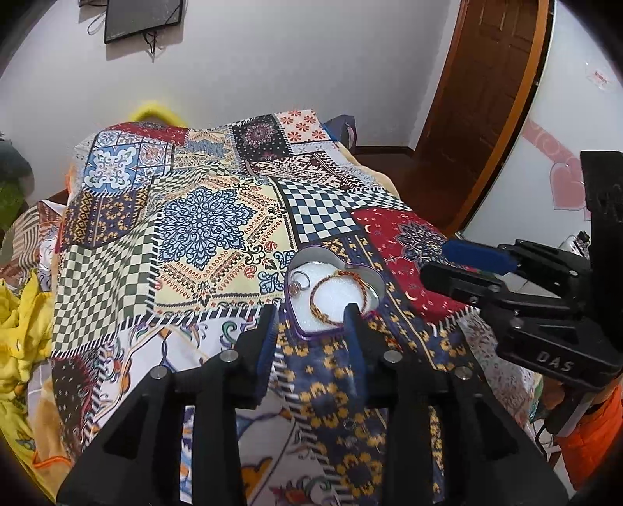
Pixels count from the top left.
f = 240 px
**distance from camera to the spot at pixel (x=408, y=123) in cm?**
175.4

**How far does the spot at pixel (x=327, y=297) lie from the point of view of this shot in cm?**
22.7

**Estimate how far the spot at pixel (x=291, y=188) lies from the spot at pixel (x=196, y=113) in the physical scene. (in cm)**
109.2

**Which one is less deep in the scene, the spot at pixel (x=196, y=113) or the spot at pixel (x=391, y=122)?**
spot at pixel (x=196, y=113)

**What distance is there between the spot at pixel (x=390, y=134) and the spot at pixel (x=391, y=122) in cm?**
12.3

